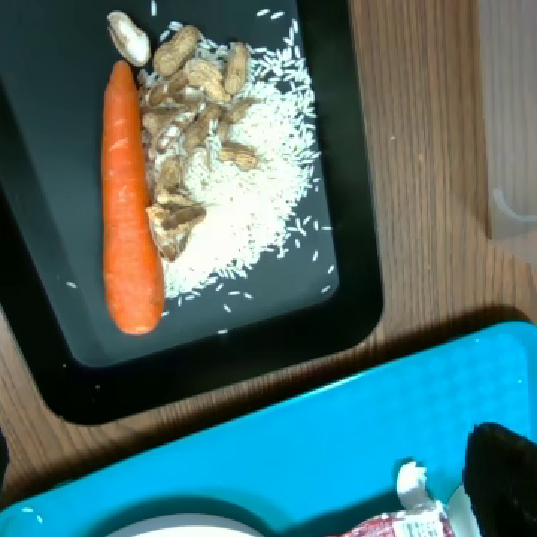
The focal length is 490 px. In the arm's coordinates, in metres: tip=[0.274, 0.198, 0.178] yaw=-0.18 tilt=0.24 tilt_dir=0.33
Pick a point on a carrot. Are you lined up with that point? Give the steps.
Carrot: pixel (132, 258)
Going straight down, the gripper lands at: (170, 235)
Offset right in the image ≈ -0.019 m
Offset up in the image ≈ -0.012 m
Image right, in the arm's axes = (cos(yaw), sin(yaw)) = (cos(-0.18), sin(-0.18)) = (0.984, -0.179)
Image up, in the arm's axes = (-sin(yaw), cos(yaw)) = (0.179, 0.984)
Move = offset right × image right + offset up × image up = -0.019 × (0.984, -0.179) + (-0.012) × (0.179, 0.984) = (-0.021, -0.008) m
Target = tip + move = (0.274, 0.198) + (-0.021, -0.008) = (0.253, 0.190) m
Length of the move = √((-0.021)² + (-0.008)²) = 0.022 m
Lined up (within 0.02 m)? 0.022 ≥ 0.02, so no
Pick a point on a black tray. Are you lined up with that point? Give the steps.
Black tray: pixel (12, 133)
Going straight down, the gripper lands at: (170, 235)
Offset right in the image ≈ -0.073 m
Offset up in the image ≈ 0.048 m
Image right, in the arm's axes = (cos(yaw), sin(yaw)) = (cos(-0.18), sin(-0.18)) = (0.984, -0.179)
Image up, in the arm's axes = (-sin(yaw), cos(yaw)) = (0.179, 0.984)
Move = offset right × image right + offset up × image up = -0.073 × (0.984, -0.179) + 0.048 × (0.179, 0.984) = (-0.063, 0.060) m
Target = tip + move = (0.274, 0.198) + (-0.063, 0.060) = (0.211, 0.258) m
Length of the move = √((-0.063)² + 0.060²) = 0.087 m
Lined up (within 0.02 m)? 0.087 ≥ 0.02, so no
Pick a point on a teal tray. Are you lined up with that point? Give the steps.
Teal tray: pixel (287, 470)
Going straight down, the gripper lands at: (170, 235)
Offset right in the image ≈ 0.078 m
Offset up in the image ≈ -0.186 m
Image right, in the arm's axes = (cos(yaw), sin(yaw)) = (cos(-0.18), sin(-0.18)) = (0.984, -0.179)
Image up, in the arm's axes = (-sin(yaw), cos(yaw)) = (0.179, 0.984)
Move = offset right × image right + offset up × image up = 0.078 × (0.984, -0.179) + (-0.186) × (0.179, 0.984) = (0.043, -0.197) m
Target = tip + move = (0.274, 0.198) + (0.043, -0.197) = (0.317, 0.001) m
Length of the move = √(0.043² + (-0.197)²) = 0.202 m
Lined up (within 0.02 m)? 0.202 ≥ 0.02, so no
